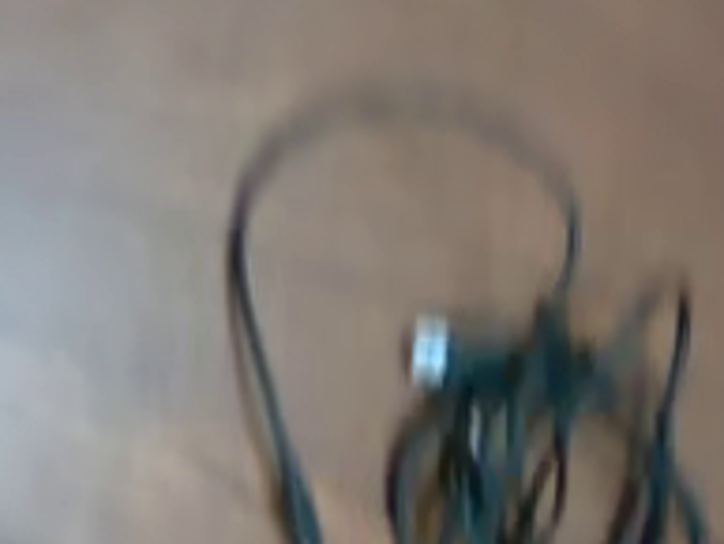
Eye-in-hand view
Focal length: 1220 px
Query: What's the depth to the surface at (x=429, y=61)?
[A] 97.4 cm [B] 45.2 cm
Result: B
Query: ok so the surface at (x=718, y=39) and the surface at (x=275, y=298), which one is further away from the camera in this shot
[A] the surface at (x=275, y=298) [B] the surface at (x=718, y=39)
Result: B
Query: Compute the depth of the surface at (x=384, y=440) in camera coordinates.
[A] 23.6 cm [B] 78.2 cm [C] 42.9 cm
Result: C
Query: Report the depth value at the knot @ (x=527, y=448).
[A] 84.5 cm [B] 46.7 cm [C] 14.3 cm [D] 25.8 cm
Result: B
